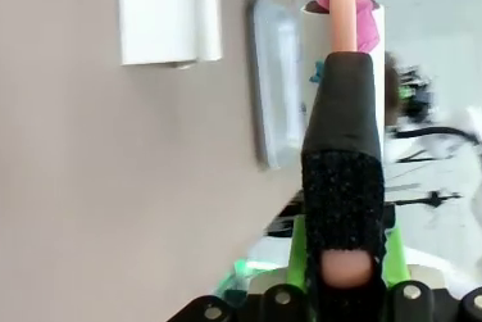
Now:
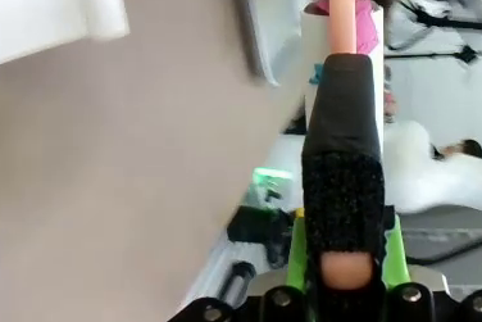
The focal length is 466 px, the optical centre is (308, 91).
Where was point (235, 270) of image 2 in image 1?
out of view
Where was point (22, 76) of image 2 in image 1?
[142, 83]
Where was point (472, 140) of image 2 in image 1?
hidden
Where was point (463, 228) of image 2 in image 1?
out of view
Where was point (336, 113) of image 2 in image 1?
on the gripper
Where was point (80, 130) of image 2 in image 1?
[164, 133]
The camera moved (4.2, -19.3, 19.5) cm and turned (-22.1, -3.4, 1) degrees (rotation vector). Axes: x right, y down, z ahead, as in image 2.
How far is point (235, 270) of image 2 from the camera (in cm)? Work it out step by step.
Same point in image 1: out of view, so can't triangulate
Depth by eye ≈ 91.7 cm
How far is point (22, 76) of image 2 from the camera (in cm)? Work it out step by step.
Same point in image 1: (142, 83)
Lens distortion: too large to triangulate
Depth by eye ≈ 29.5 cm
